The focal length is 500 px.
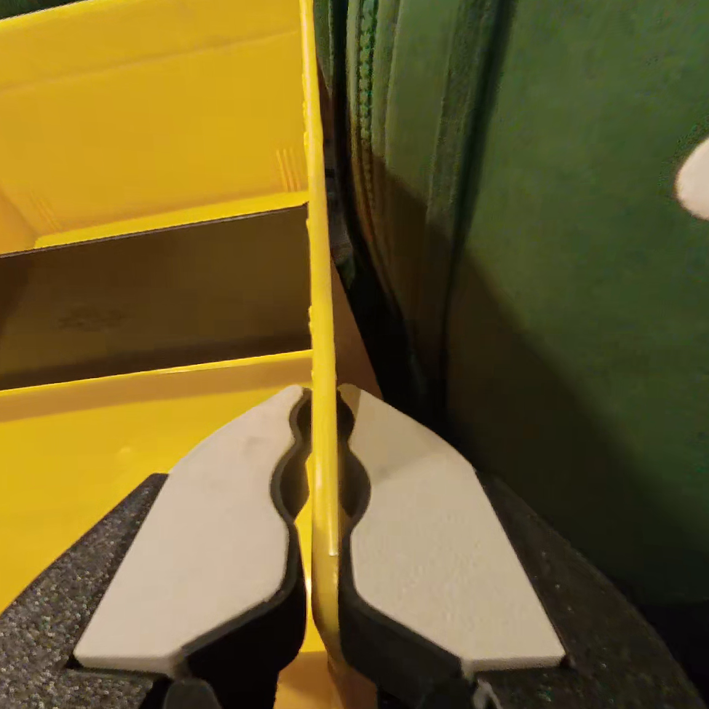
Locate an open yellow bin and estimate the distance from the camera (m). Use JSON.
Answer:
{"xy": [89, 120], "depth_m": 0.281}

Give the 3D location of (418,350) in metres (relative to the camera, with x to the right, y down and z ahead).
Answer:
(0.026, 0.001, 0.216)

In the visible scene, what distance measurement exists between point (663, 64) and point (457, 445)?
0.450ft

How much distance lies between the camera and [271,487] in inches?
3.45

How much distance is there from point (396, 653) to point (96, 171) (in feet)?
1.049

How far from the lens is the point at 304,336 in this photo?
0.226 m

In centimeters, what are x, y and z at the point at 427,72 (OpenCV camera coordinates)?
(2.2, -9.0, 18.2)

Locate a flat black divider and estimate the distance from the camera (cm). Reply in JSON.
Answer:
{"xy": [89, 299], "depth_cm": 19.6}

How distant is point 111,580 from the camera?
6.7 cm

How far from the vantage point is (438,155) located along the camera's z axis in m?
0.180

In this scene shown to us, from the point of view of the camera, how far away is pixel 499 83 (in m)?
0.158

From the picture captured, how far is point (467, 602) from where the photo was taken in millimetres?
67

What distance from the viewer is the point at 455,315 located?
0.187m

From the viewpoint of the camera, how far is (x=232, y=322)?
215 mm
